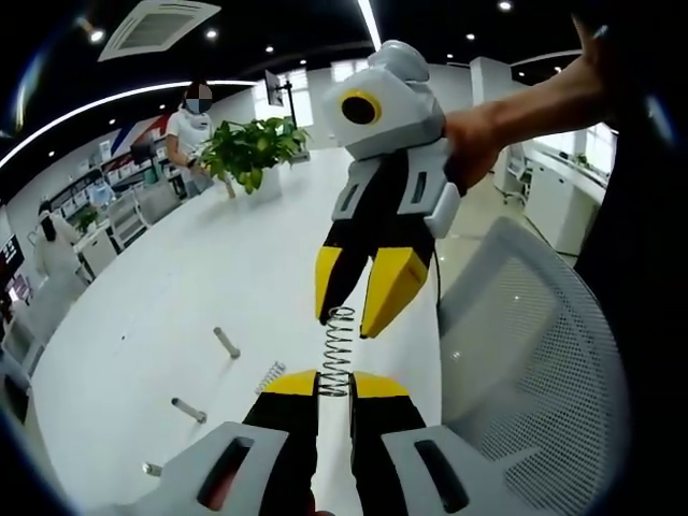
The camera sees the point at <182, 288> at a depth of 16.4 in.
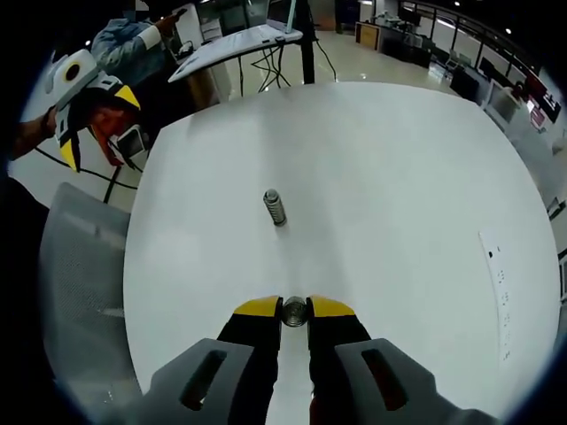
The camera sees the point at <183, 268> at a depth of 8.0 in.
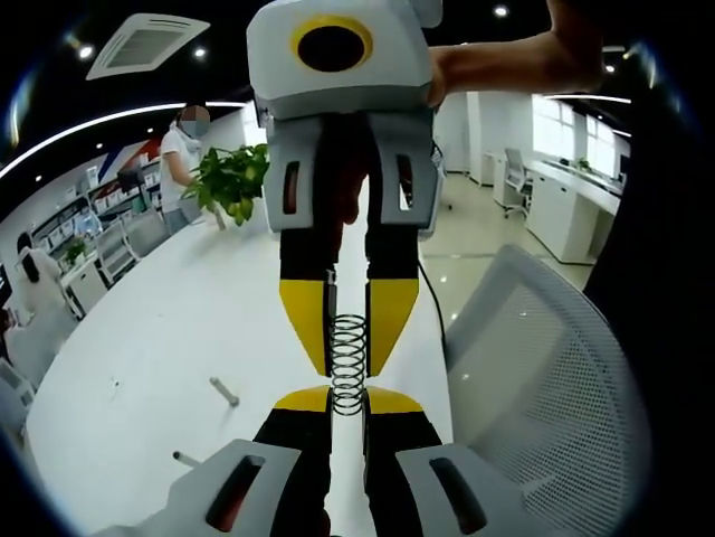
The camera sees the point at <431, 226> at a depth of 3.8 in.
